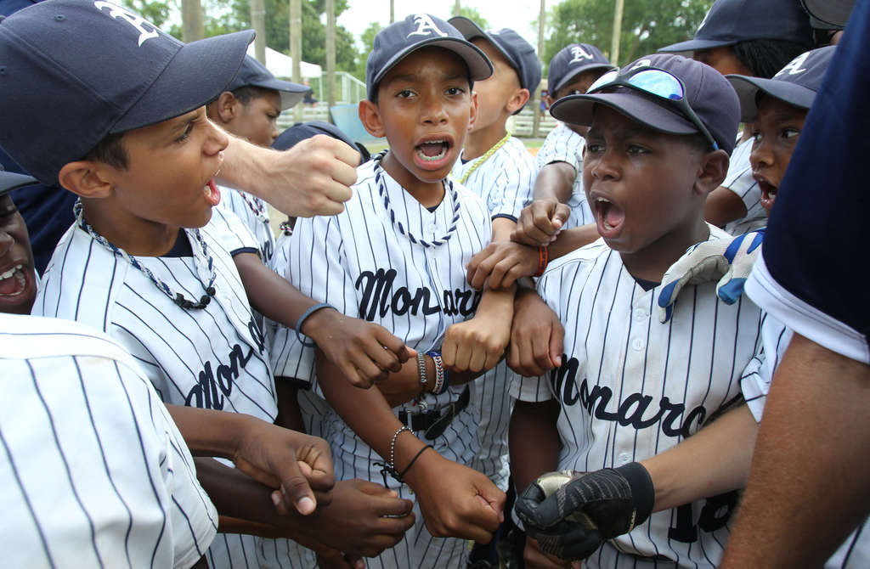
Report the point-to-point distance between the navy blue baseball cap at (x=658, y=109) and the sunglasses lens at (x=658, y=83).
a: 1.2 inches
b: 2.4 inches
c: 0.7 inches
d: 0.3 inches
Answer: a
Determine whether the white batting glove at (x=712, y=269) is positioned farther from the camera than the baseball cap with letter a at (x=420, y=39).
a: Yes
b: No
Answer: b
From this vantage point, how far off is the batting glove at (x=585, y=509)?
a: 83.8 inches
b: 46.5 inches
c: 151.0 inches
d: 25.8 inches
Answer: d
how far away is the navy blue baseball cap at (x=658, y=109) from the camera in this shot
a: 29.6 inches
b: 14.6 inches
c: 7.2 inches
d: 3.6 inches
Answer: a
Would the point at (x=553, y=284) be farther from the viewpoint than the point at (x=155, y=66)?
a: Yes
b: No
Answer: a
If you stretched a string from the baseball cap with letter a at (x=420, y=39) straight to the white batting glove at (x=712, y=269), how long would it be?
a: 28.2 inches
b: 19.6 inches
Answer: b
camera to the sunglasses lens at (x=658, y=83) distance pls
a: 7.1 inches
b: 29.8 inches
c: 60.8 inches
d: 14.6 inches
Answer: b
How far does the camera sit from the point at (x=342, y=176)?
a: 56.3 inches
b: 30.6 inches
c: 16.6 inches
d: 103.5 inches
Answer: b
